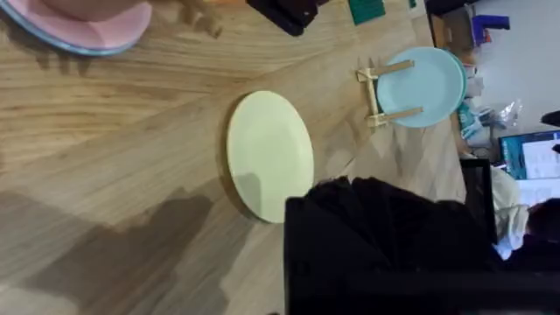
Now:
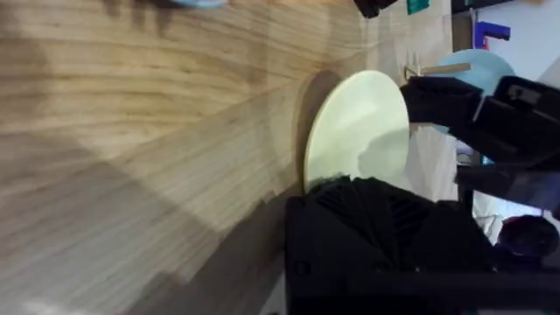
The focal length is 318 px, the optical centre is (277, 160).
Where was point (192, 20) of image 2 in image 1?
[107, 63]
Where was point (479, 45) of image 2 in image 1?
[478, 37]
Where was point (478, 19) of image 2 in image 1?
[475, 13]
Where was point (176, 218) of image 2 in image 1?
[104, 193]
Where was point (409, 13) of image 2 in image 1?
[357, 24]
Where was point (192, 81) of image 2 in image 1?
[111, 103]
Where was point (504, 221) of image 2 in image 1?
[530, 211]
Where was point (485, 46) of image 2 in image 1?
[485, 38]
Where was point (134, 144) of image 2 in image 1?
[67, 145]
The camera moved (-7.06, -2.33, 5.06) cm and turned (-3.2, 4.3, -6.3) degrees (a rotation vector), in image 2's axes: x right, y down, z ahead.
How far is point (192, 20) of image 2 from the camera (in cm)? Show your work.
Same point in image 1: (107, 63)
Lens distortion: small
Corrected for the turn = (107, 63) rotated by (3.2, -4.3, 6.3) degrees = (85, 18)
Disparity in x = 85 - 192 = -107 px
Pixels from centre = 85 - 277 = -192 px
Depth = (focal length * move right - pixels from centre * move ahead) / disparity = (318 * (-7.06) - (-192) * 5.06) / (-107) = (-2245.08 - (-971.52)) / (-107) = -1273.56 / (-107) = 11.9 cm
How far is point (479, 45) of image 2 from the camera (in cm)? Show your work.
Same point in image 1: (478, 37)
Lens distortion: small
Corrected for the turn = (478, 37) rotated by (3.2, -4.3, 6.3) degrees = (463, 43)
Disparity in x = 463 - 479 = -16 px
Pixels from centre = 463 - 277 = 186 px
Depth = (focal length * move right - pixels from centre * move ahead) / disparity = (318 * (-7.06) - 186 * 5.06) / (-16) = (-2245.08 - 941.16) / (-16) = -3186.24 / (-16) = 199.1 cm
